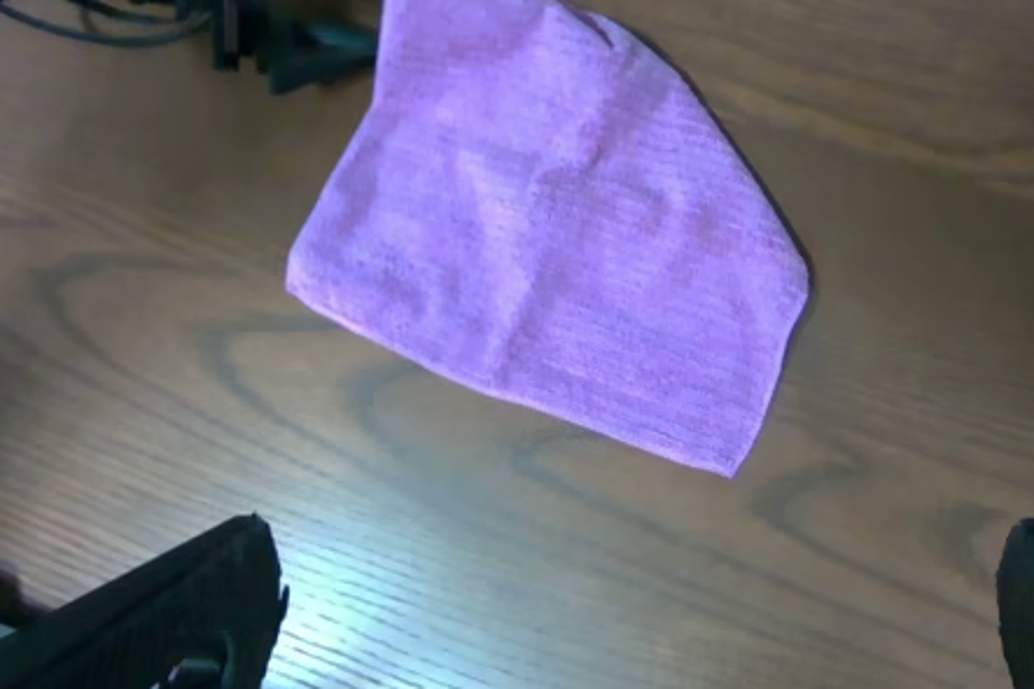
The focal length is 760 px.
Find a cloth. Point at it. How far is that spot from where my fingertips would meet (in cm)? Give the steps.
Where the fingertips would meet: at (626, 578), depth ≈ 9.5 cm
Cloth: at (545, 241), depth ≈ 43.5 cm
Ahead = object depth - fingertip depth = 43.5 - 9.5 = 34.0 cm
Right of the fingertips ≈ -4.7 cm
Down from the fingertips ≈ -6.8 cm
Total distance = √(ahead² + right² + down²) = √(34.0² + (-4.7)² + (-6.8)²) = 35.0 cm
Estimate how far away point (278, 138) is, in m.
0.47
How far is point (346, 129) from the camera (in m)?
0.47
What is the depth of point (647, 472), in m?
0.41
